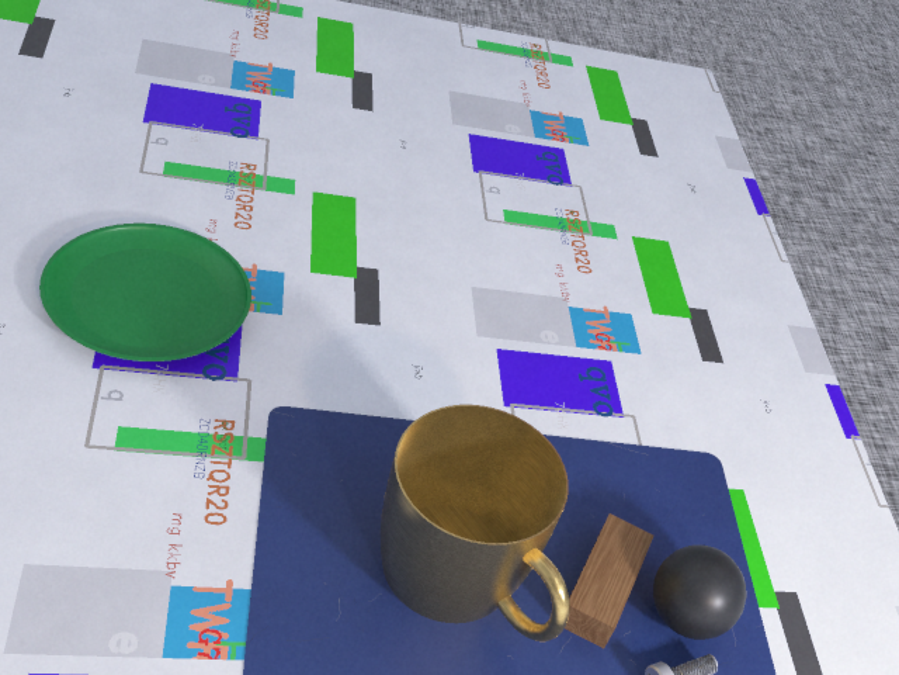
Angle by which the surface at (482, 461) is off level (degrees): 86
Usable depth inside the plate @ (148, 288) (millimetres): 8
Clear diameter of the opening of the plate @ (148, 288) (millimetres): 130
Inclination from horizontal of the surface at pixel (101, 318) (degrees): 0
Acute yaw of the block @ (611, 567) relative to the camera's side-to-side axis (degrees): 65
